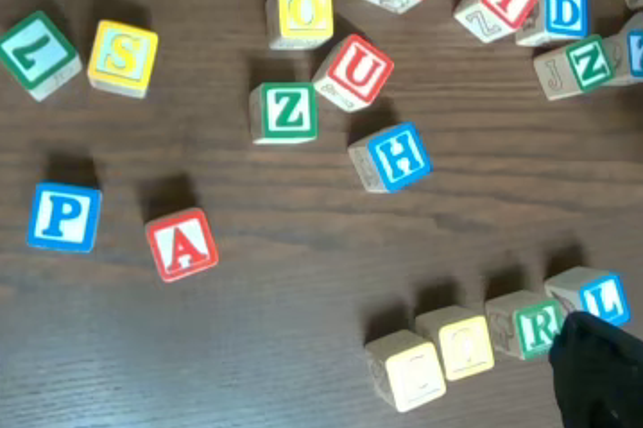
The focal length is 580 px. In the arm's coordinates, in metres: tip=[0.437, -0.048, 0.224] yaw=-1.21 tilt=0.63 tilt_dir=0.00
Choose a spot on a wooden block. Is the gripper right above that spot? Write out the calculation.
Wooden block: pixel (36, 52)
Going straight down, the gripper lands at: (166, 255)
Error right in the picture: about -0.066 m
Error up in the picture: about 0.098 m
Picture right, in the arm's axes = (cos(yaw), sin(yaw)) = (cos(-1.21), sin(-1.21)) = (0.353, -0.936)
Picture up, in the arm's axes = (-sin(yaw), cos(yaw)) = (0.936, 0.353)
Move = error right * picture right + error up * picture up = -0.066 * (0.353, -0.936) + 0.098 * (0.936, 0.353) = (0.068, 0.096) m
Goal = tip + move = (0.437, -0.048) + (0.068, 0.096) = (0.505, 0.048) m
Distance to move = sqrt(0.068^2 + 0.096^2) = 0.118 m
Lined up (within 0.02 m)? 0.118 >= 0.02, so no
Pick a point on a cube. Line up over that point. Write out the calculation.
Cube: pixel (391, 156)
Going straight down, the gripper lands at: (166, 255)
Error right in the picture: about 0.120 m
Error up in the picture: about 0.053 m
Picture right, in the arm's axes = (cos(yaw), sin(yaw)) = (cos(-1.21), sin(-1.21)) = (0.353, -0.936)
Picture up, in the arm's axes = (-sin(yaw), cos(yaw)) = (0.936, 0.353)
Move = error right * picture right + error up * picture up = 0.120 * (0.353, -0.936) + 0.053 * (0.936, 0.353) = (0.092, -0.094) m
Goal = tip + move = (0.437, -0.048) + (0.092, -0.094) = (0.529, -0.142) m
Distance to move = sqrt(0.092^2 + (-0.094)^2) = 0.132 m
Lined up before moving (within 0.02 m)? 0.132 >= 0.02, so no
